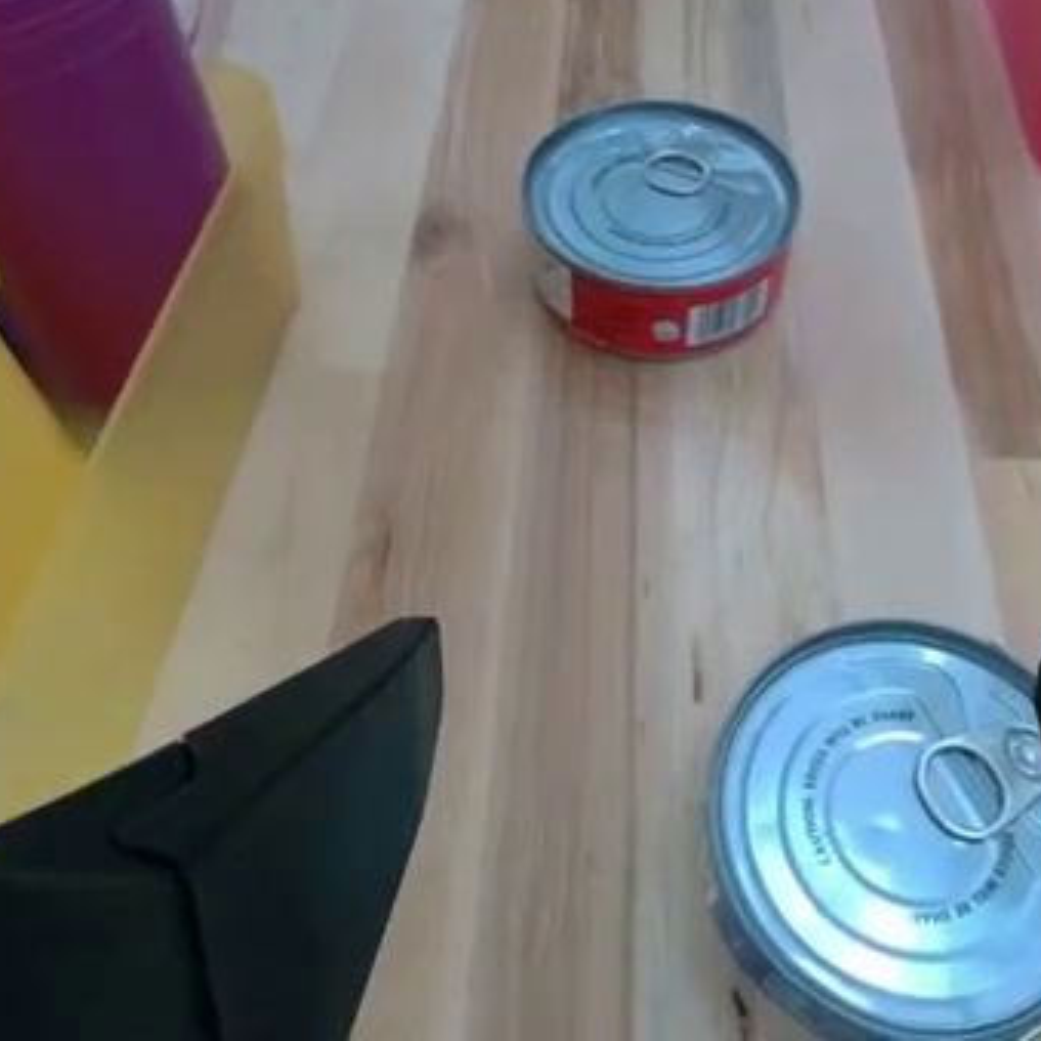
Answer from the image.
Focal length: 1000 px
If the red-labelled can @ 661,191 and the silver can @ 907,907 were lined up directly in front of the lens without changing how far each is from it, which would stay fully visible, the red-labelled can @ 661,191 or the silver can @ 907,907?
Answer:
the silver can
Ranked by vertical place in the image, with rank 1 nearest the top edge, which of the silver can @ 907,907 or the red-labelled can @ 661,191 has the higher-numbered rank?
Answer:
the silver can
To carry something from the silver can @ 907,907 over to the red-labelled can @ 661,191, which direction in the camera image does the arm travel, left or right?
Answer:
left
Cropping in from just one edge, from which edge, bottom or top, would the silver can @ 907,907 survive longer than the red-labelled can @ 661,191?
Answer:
top
